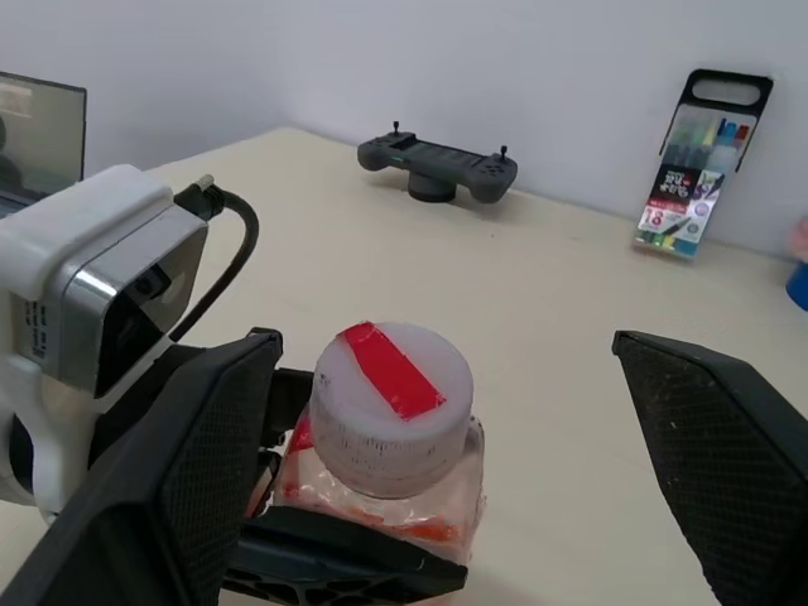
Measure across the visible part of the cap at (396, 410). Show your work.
True size ≈ 3.7 cm
Edge pixels: (309, 410), (470, 410)
Size in pixels = 470 − 309 = 161 px
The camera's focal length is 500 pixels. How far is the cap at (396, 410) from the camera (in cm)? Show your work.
Depth = focal length × true size ÷ size in pixels = 500 × 3.7 ÷ 161 = 11.5 cm
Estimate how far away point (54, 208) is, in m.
0.115
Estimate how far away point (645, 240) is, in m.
0.576
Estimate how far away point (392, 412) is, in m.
0.106
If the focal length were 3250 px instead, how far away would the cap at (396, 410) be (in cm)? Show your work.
Depth = focal length × true size ÷ size in pixels = 3250 × 3.7 ÷ 161 = 74.7 cm
